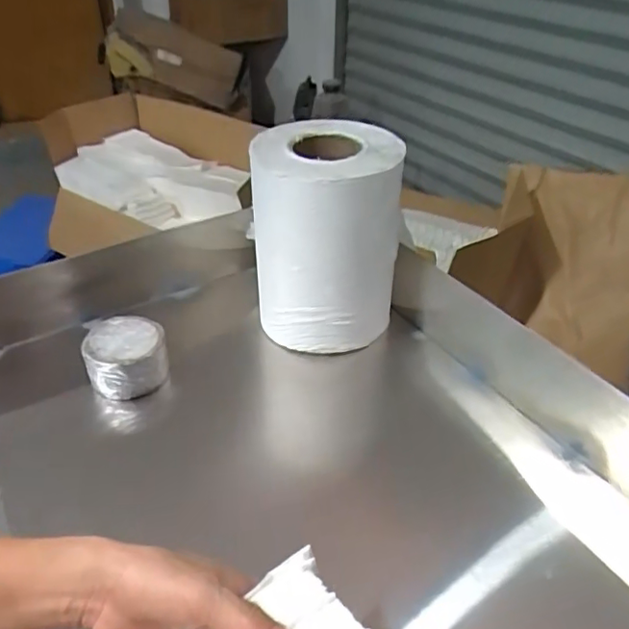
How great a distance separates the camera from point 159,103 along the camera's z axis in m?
1.950

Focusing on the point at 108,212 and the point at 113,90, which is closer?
the point at 108,212

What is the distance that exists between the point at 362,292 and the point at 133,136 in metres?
1.652

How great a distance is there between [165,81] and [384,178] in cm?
228.8

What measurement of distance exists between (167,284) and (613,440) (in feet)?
1.834

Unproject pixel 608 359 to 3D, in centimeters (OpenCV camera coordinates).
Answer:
(82.8, 12.6, 163.8)

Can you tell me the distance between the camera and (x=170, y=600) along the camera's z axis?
0.327 metres

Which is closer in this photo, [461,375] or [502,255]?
[461,375]

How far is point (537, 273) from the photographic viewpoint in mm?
1659

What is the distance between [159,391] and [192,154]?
5.386ft

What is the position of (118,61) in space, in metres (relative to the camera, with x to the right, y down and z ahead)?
(-0.717, -0.928, 2.127)

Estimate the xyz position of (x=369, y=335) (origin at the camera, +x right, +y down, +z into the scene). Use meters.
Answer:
(0.068, 0.025, 0.710)

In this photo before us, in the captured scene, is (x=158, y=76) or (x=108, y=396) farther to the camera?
(x=158, y=76)

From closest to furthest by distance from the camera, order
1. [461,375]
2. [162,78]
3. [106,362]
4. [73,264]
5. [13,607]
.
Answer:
[13,607]
[106,362]
[461,375]
[73,264]
[162,78]

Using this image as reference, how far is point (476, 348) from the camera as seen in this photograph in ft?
2.202

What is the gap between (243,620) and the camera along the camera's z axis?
32.4cm

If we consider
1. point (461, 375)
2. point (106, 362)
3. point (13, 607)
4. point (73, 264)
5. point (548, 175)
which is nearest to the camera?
point (13, 607)

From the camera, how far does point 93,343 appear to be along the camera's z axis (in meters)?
0.629

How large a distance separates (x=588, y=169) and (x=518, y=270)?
1.217ft

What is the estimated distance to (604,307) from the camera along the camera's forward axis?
1.636 m

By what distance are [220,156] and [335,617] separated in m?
1.902

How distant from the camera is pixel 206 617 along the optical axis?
32.2 centimetres

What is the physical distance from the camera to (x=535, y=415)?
614 mm
